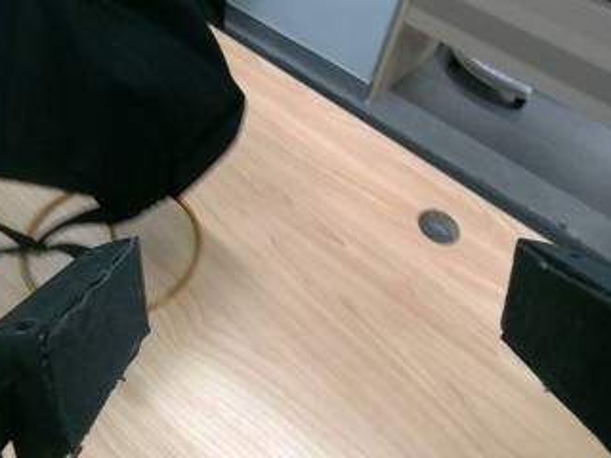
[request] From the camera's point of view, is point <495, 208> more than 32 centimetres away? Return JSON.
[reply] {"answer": true}
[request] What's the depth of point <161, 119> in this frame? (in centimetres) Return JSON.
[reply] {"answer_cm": 21.1}
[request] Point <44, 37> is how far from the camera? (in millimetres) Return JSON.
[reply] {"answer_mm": 181}
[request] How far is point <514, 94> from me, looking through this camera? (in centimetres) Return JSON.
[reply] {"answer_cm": 178.0}
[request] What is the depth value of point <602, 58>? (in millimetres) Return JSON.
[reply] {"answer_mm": 1162}
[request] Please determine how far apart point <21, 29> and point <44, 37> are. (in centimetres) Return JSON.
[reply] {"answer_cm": 1.0}
